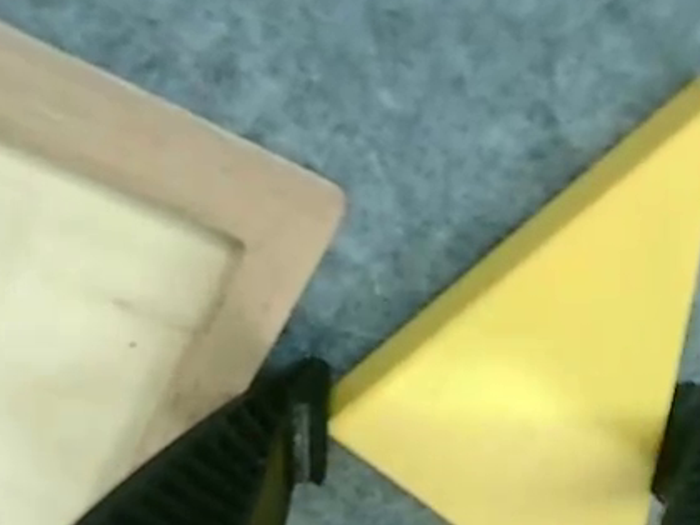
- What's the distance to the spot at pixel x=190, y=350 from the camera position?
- 11.0 cm
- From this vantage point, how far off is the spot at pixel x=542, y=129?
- 9.5 cm
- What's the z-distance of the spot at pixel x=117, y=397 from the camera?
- 11.7 cm
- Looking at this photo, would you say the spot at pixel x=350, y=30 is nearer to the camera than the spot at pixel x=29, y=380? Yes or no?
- yes
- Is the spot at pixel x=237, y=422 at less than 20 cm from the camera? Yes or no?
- yes
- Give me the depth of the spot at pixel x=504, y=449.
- 10.8 cm
